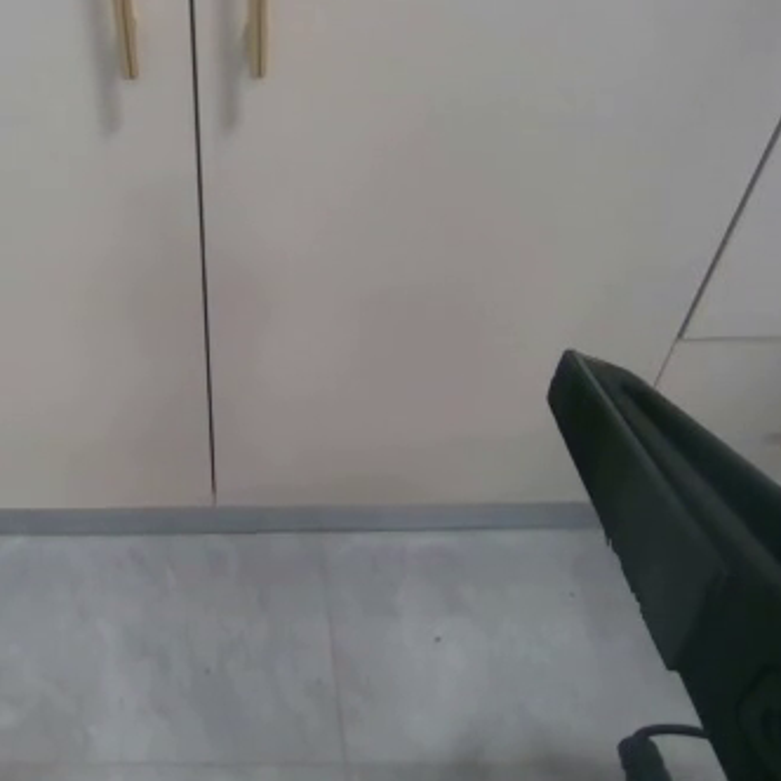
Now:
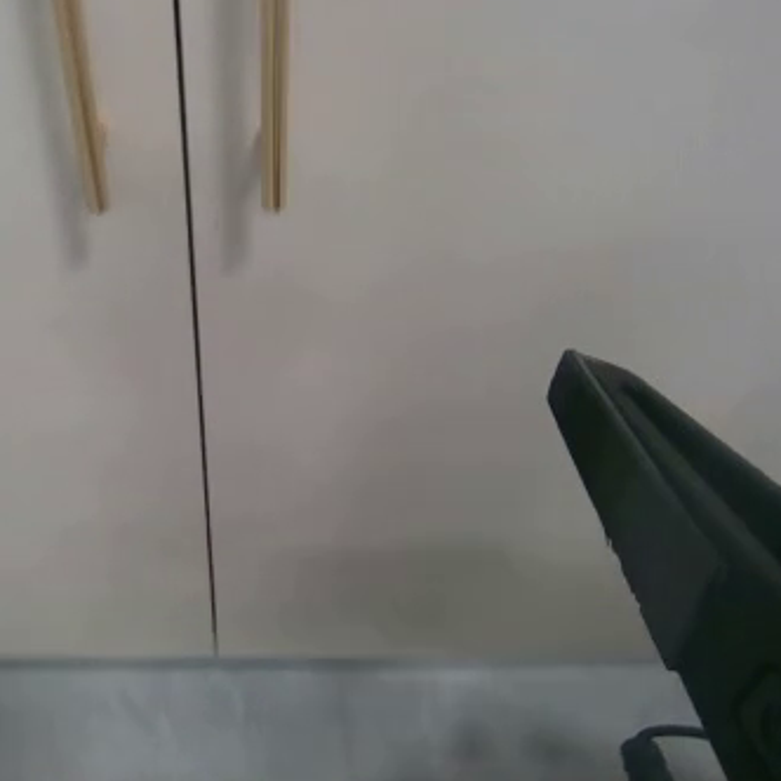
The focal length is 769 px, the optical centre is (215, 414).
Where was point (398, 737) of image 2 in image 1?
[367, 581]
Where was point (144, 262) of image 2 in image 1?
[161, 124]
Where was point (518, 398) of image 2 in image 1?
[442, 242]
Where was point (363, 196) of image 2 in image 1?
[318, 70]
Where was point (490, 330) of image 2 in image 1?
[417, 181]
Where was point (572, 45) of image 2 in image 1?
out of view
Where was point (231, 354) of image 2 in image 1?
[225, 202]
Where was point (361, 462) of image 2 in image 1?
[325, 301]
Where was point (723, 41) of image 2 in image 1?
out of view
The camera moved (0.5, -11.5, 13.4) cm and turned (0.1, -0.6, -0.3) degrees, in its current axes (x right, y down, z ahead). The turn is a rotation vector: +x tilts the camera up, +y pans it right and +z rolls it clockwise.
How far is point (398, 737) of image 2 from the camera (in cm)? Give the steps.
In image 1: (367, 581)
Lens distortion: small
Corrected for the turn = (367, 581) rotated by (-0.1, 0.6, 0.3) degrees = (375, 584)
Disparity in y = 584 − 737 = -153 px
Pixels from centre = 584 − 414 = 170 px
Depth = (focal length × move down − pixels from centre × move ahead) ÷ disparity = (769 × (-11.5) − 170 × 13.4) ÷ (-153) = (-8843.5 − 2278) ÷ (-153) = -11121.5 ÷ (-153) = 72.7 cm
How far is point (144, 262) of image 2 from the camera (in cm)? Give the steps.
In image 1: (161, 124)
Lens distortion: small
Corrected for the turn = (161, 124) rotated by (-0.1, 0.6, 0.3) degrees = (171, 125)
Disparity in y = 125 − 262 = -137 px
Pixels from centre = 125 − 414 = -289 px
Depth = (focal length × move down − pixels from centre × move ahead) ÷ disparity = (769 × (-11.5) − (-289) × 13.4) ÷ (-137) = (-8843.5 − (-3872.6)) ÷ (-137) = -4970.9 ÷ (-137) = 36.3 cm
